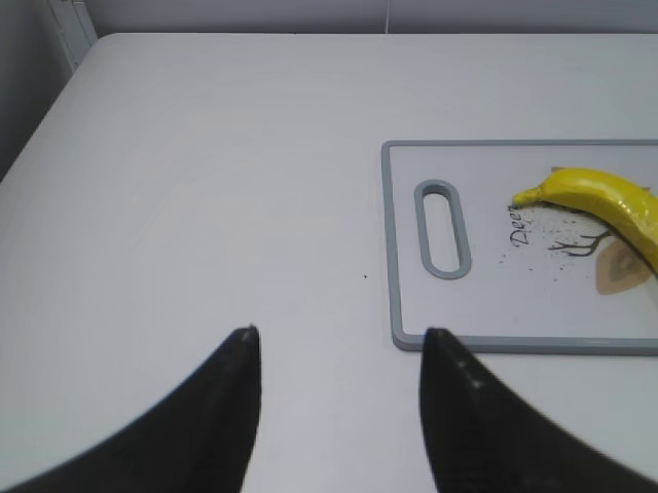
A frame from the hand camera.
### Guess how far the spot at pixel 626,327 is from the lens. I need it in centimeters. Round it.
about 37cm

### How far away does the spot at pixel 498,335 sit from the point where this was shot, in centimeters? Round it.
about 37cm

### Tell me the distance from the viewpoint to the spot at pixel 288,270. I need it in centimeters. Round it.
about 42cm

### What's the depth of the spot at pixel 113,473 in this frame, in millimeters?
about 64mm

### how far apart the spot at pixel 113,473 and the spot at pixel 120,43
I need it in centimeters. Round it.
about 72cm

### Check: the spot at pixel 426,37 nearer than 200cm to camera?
yes

